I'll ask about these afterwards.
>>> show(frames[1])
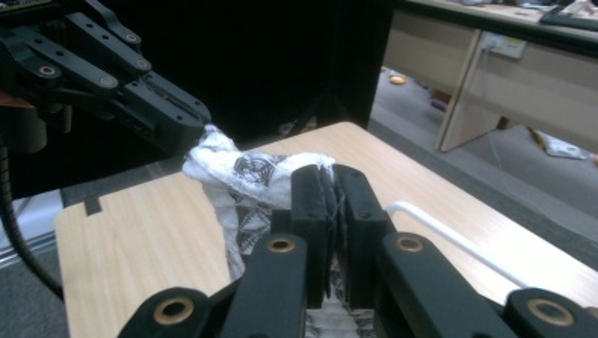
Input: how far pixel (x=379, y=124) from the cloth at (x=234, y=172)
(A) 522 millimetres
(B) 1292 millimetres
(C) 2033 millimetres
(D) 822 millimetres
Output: C
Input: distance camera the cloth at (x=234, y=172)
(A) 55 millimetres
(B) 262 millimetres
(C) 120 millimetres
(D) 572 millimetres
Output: C
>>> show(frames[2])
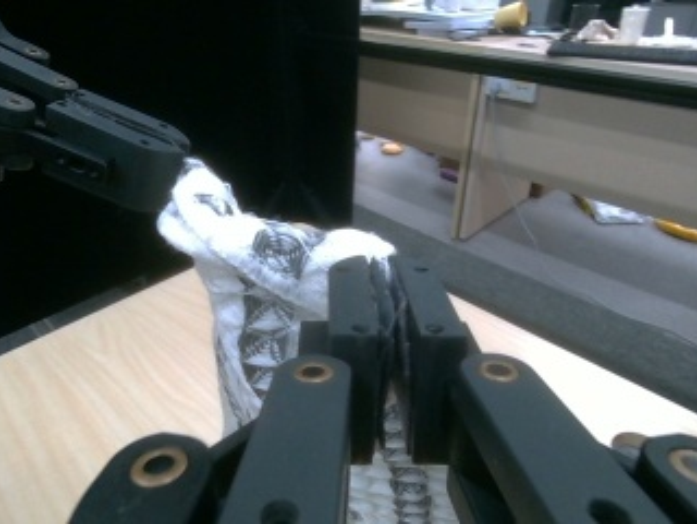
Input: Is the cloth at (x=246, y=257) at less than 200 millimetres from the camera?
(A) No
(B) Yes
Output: B
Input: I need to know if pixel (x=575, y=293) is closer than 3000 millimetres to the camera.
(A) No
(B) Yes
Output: B
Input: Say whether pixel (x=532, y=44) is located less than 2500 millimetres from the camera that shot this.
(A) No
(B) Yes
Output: B
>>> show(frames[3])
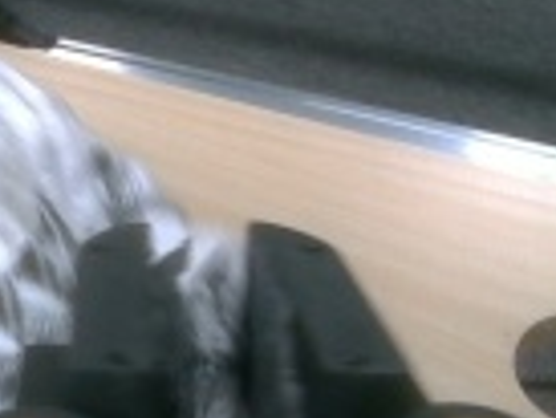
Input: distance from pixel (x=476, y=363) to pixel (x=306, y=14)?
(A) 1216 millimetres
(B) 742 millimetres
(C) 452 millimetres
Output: A
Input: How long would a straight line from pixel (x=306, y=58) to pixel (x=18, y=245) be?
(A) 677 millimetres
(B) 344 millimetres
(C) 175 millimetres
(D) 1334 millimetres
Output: D
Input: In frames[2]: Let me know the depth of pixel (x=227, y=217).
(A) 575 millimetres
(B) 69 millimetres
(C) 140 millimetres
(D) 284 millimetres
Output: C
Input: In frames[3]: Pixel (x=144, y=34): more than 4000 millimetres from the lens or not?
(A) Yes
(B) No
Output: B
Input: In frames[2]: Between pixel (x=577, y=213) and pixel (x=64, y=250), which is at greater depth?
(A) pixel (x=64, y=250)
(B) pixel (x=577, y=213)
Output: B
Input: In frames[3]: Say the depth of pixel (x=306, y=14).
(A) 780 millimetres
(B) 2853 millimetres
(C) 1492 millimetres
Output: C
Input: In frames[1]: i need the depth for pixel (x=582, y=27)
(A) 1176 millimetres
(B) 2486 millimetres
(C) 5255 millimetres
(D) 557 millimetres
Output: A
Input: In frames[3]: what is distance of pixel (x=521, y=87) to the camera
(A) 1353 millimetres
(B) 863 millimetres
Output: A
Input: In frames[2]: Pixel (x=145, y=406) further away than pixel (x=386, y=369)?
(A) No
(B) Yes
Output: B
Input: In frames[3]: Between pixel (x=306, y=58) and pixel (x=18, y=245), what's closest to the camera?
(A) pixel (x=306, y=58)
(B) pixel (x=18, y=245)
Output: B
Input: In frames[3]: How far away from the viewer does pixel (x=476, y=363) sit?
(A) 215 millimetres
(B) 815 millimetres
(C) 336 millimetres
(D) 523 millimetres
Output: C
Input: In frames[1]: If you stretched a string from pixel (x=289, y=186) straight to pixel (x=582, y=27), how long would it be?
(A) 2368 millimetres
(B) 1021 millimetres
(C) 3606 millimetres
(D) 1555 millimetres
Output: D
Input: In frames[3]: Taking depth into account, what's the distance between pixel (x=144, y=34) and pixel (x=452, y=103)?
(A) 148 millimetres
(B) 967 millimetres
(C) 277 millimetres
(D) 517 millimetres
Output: D
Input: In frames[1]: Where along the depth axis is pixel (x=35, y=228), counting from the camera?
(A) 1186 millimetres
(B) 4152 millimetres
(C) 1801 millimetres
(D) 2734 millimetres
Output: A
